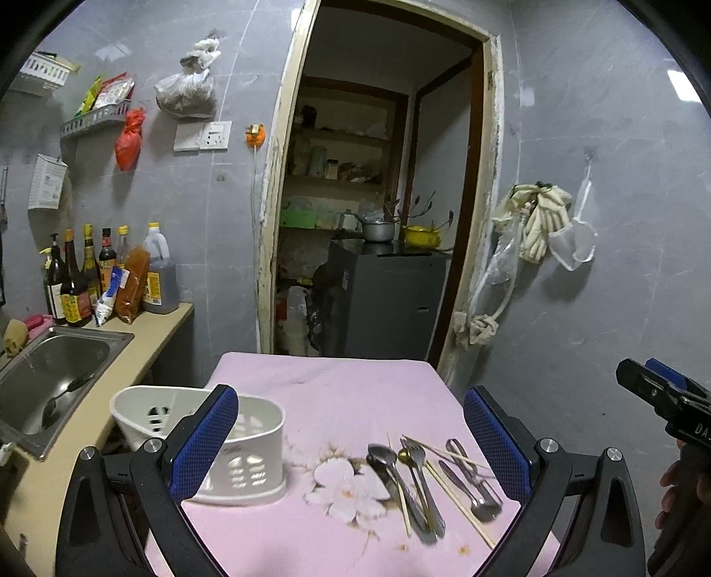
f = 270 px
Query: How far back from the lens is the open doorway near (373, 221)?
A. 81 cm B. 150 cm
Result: B. 150 cm
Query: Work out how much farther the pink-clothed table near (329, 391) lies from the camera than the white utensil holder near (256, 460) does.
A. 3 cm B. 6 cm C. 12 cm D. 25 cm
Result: D. 25 cm
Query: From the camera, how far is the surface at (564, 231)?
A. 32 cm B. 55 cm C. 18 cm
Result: B. 55 cm
